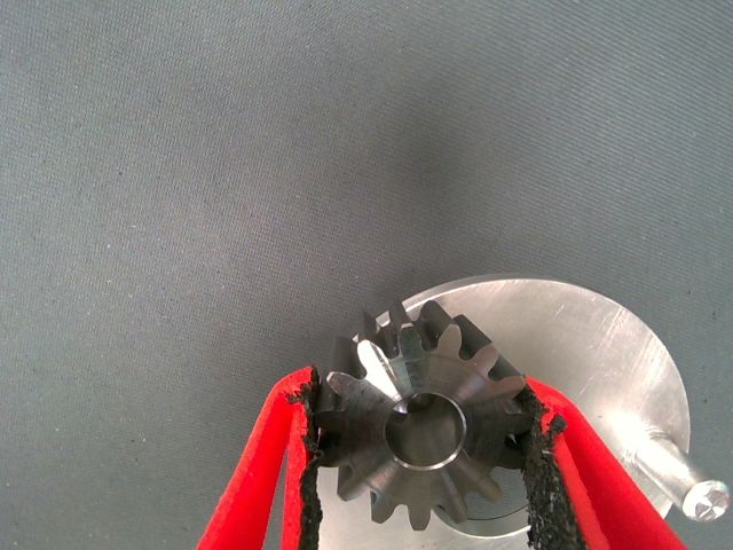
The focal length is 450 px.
1. What distance is the planetary gear at column 420, row 426 from the camera at? Tell me briefly.
Around 3.3in.
2. What distance is the spot at column 402, row 321 from the camera at? Tell me briefly.
Around 3.4in.
3. What distance is the spot at column 325, row 339 from the camera at? Tell me briefly.
Around 5.4in.
4. What distance is the disc at column 596, row 344 from the camera at? Tell me briefly.
Around 5.3in.
